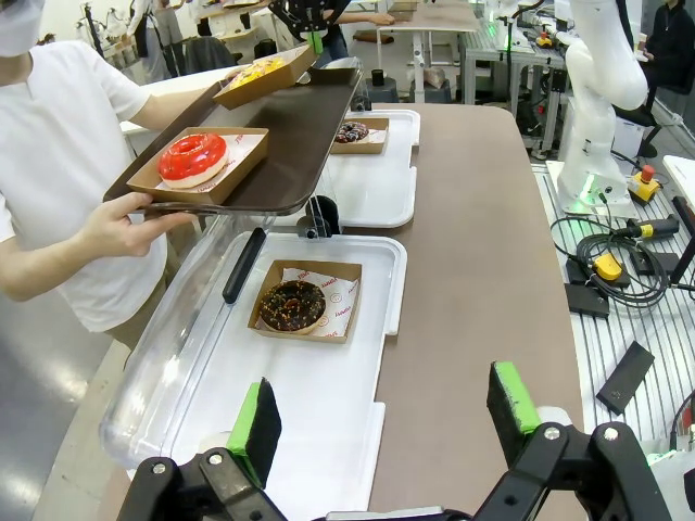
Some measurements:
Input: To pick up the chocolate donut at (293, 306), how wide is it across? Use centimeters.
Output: 9.0 cm or so.
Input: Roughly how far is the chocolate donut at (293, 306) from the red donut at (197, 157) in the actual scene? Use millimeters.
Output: Around 247 mm.
